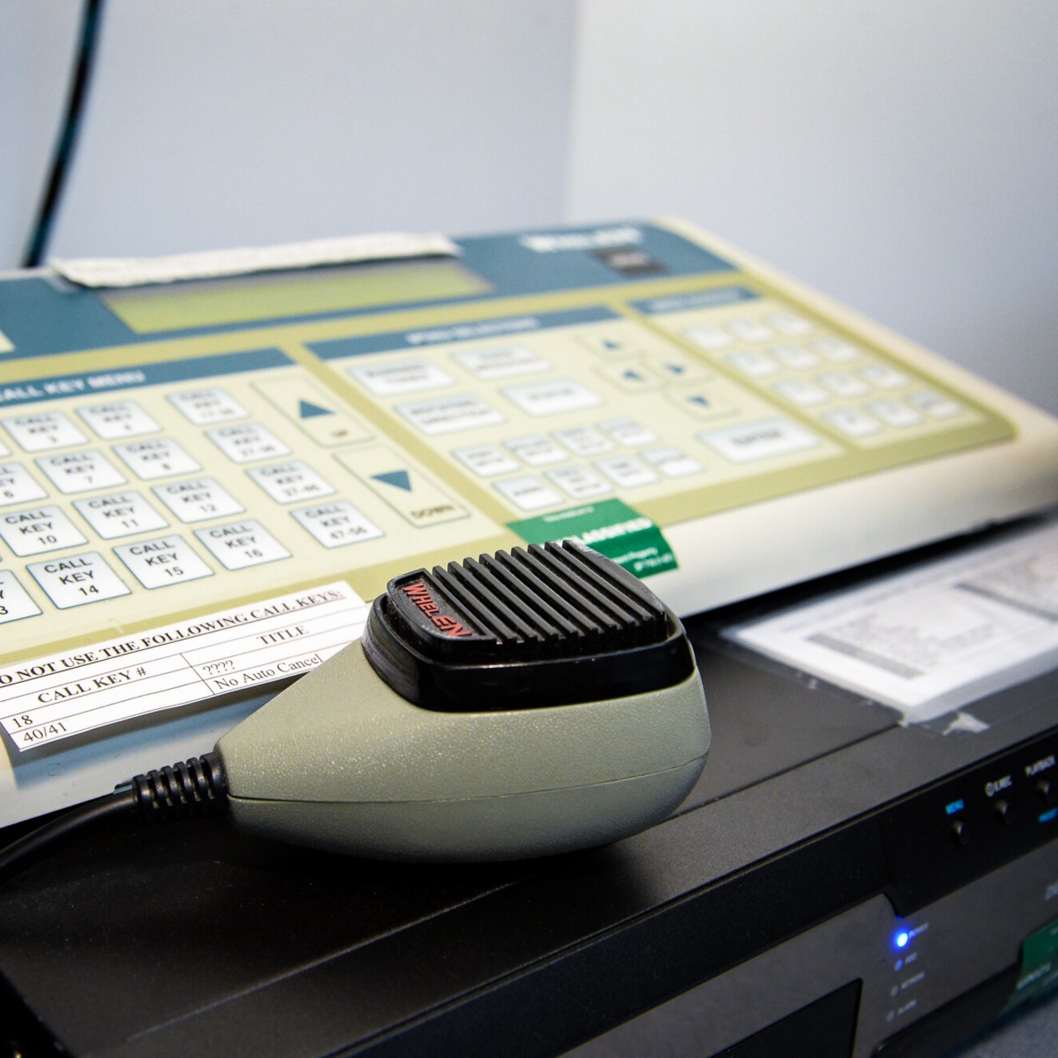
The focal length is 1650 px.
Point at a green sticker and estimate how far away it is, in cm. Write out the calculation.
Pixel: (606, 534)
Endpoints: (512, 521), (674, 553)
Apparent size = sqrt((674 - 512)**2 + (553 - 521)**2) = 165 px
Physical size ~ 4.3 cm
Depth = focal length * physical size / apparent size = 1650 * 4.3 / 165 = 43.0 cm
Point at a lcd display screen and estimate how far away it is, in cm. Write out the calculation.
Pixel: (291, 294)
Endpoints: (103, 304), (485, 281)
Apparent size = sqrt((485 - 103)**2 + (304 - 281)**2) = 383 px
Physical size ~ 12.0 cm
Depth = focal length * physical size / apparent size = 1650 * 12.0 / 383 = 51.7 cm
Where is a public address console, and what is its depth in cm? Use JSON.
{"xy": [242, 488], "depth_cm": 42.1}
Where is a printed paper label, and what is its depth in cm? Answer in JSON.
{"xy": [170, 664], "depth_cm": 36.0}
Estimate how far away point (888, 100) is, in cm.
67.5
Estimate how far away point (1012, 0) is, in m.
0.617
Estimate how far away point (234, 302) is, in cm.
50.6
